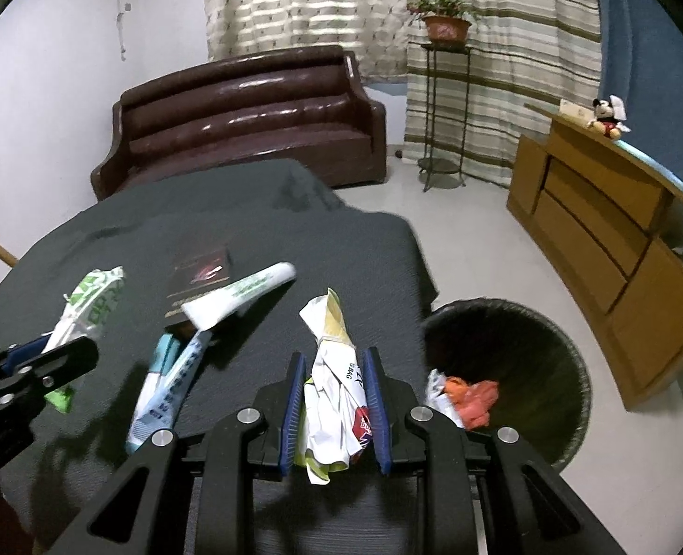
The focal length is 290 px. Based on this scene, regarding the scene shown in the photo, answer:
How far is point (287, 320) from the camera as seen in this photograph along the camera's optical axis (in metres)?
0.194

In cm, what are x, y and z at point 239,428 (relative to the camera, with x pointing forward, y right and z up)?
(6.8, -2.8, -4.1)

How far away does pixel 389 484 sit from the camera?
11.0cm

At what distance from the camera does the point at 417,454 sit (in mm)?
63

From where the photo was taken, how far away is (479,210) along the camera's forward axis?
1.501 metres

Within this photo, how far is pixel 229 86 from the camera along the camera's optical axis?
1.597 m

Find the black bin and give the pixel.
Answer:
(518, 350)

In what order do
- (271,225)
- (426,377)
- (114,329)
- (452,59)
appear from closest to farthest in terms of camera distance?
(426,377)
(114,329)
(271,225)
(452,59)

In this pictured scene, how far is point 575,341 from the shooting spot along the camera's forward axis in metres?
0.788

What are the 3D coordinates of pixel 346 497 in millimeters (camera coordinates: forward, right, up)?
(106, 3, -102)

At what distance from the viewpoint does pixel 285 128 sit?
1.762m

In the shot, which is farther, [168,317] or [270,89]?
[270,89]

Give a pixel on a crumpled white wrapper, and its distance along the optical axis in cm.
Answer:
(337, 387), 10.2 cm

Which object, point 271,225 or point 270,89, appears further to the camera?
point 270,89

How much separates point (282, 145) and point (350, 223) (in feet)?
4.778

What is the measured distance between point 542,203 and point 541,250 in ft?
0.776

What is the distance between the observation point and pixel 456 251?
1229 millimetres

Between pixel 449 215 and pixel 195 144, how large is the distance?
5.546ft

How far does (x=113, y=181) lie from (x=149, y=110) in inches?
24.79
